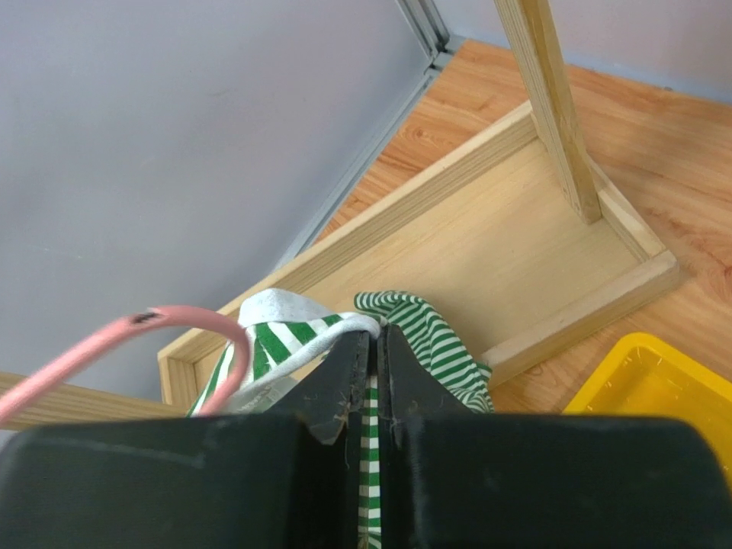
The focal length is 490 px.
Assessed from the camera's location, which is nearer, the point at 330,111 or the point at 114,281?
the point at 114,281

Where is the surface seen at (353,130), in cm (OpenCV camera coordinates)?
(-1.8, -21.2, 72.4)

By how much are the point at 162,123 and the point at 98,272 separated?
19.2 cm

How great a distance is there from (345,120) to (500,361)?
43.2 cm

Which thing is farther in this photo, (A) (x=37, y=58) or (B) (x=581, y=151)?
(A) (x=37, y=58)

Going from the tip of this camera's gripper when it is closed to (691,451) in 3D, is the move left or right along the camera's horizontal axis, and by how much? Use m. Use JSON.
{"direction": "right", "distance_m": 0.018}

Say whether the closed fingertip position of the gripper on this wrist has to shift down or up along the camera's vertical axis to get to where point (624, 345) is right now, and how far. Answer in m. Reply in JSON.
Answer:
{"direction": "down", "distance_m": 0.039}

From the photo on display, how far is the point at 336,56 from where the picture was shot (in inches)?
25.58

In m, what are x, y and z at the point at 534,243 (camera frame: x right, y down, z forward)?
(0.177, -0.032, 0.508)

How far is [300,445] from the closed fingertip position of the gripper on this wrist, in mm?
113

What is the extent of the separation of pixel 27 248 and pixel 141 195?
0.128 meters

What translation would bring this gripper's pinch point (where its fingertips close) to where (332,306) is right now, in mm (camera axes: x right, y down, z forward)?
(-45, 22, 460)

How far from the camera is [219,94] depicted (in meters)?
0.577

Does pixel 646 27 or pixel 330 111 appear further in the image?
pixel 330 111

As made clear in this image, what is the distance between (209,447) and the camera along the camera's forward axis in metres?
0.033

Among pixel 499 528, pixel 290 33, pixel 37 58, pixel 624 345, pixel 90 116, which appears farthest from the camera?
pixel 290 33

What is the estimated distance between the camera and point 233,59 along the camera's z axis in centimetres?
56.8

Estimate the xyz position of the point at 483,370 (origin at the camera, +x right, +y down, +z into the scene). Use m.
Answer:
(0.105, 0.087, 0.439)

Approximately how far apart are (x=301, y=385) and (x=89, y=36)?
20.46 inches

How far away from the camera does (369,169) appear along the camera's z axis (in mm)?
672

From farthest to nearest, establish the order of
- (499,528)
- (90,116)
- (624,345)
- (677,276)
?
(90,116) → (677,276) → (624,345) → (499,528)

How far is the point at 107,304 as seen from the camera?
0.614 meters

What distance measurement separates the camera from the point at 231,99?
588 millimetres

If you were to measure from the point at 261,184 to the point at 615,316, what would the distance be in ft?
1.523

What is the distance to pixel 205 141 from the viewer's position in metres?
0.593

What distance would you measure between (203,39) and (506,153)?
35.8 centimetres

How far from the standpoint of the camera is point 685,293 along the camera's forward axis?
42.5 cm
